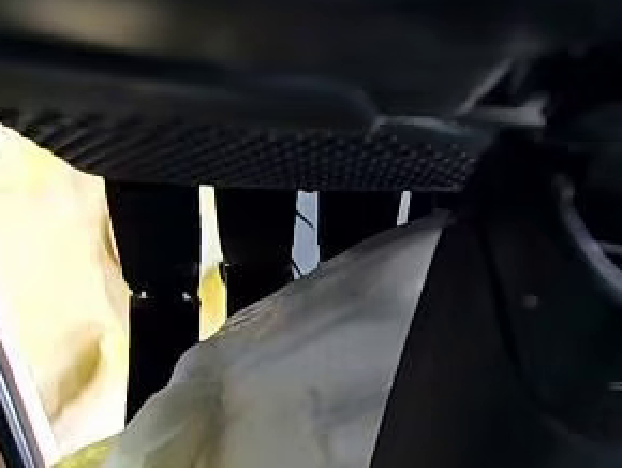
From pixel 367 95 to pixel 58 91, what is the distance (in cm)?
2.7

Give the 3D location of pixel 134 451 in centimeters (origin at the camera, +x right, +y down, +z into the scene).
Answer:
(-3.2, 3.9, 11.2)

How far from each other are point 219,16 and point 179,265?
87 millimetres

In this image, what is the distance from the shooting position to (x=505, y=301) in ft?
0.189

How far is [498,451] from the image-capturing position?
5.8 cm

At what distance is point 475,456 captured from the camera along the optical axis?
60mm

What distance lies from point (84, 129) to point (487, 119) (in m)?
0.048

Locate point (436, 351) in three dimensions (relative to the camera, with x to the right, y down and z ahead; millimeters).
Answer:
(13, 12, 67)

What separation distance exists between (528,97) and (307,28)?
0.021 metres

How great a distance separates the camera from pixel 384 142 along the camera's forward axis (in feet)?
0.283

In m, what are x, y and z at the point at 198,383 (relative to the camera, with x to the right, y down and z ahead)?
(-0.019, 0.026, 0.109)

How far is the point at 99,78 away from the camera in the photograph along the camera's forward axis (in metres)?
0.059

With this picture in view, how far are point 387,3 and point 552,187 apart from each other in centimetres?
2.1

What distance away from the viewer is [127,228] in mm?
130

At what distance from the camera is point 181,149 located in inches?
3.47

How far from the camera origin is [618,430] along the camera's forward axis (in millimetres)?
53

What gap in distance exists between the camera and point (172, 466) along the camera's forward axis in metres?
0.110
